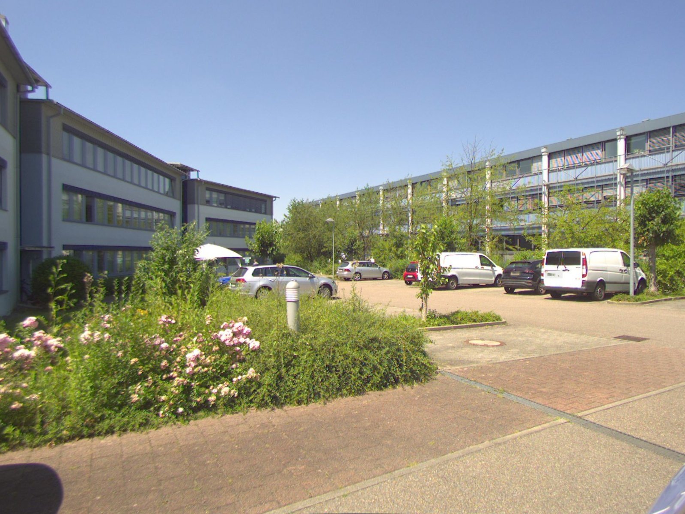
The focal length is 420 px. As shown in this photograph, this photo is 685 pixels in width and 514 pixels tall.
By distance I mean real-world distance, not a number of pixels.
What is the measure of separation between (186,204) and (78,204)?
774 inches

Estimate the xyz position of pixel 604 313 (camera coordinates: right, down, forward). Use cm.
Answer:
(716, 149, 1135)

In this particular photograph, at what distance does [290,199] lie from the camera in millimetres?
48354

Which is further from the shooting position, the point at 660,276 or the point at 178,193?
the point at 178,193

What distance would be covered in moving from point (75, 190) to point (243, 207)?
28.3m

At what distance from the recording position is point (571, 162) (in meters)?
32.2

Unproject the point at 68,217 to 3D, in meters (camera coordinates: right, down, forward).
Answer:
(-15.35, -2.12, 24.42)

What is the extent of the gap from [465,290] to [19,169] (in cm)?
2075

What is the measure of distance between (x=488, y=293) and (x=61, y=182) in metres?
22.8

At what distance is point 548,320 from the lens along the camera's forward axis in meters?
10.7

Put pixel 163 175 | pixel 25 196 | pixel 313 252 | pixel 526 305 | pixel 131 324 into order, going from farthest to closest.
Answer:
pixel 313 252 → pixel 163 175 → pixel 25 196 → pixel 526 305 → pixel 131 324

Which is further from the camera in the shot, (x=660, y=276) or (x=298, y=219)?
(x=298, y=219)

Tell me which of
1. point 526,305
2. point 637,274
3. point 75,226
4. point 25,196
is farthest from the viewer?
point 75,226

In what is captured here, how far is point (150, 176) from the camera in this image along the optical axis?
3577 cm

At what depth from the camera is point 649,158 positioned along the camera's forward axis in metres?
27.8

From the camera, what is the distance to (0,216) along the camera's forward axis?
17047 mm

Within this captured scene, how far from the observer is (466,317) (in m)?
9.98

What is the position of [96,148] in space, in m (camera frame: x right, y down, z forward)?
(-15.96, -6.82, 28.20)

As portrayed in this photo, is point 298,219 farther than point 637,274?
Yes

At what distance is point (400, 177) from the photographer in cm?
4296

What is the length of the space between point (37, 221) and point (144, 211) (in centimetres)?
1260

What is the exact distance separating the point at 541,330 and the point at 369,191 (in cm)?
3610

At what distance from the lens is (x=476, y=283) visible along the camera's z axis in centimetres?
2444
